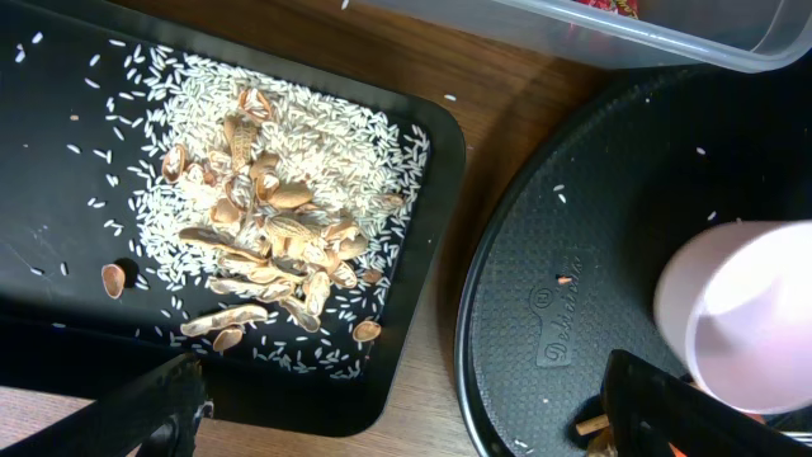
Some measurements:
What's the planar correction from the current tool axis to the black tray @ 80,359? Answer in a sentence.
It's 179 mm to the left and 91 mm down in the gripper's frame.
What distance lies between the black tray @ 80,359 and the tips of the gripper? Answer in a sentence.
That's about 224 mm.
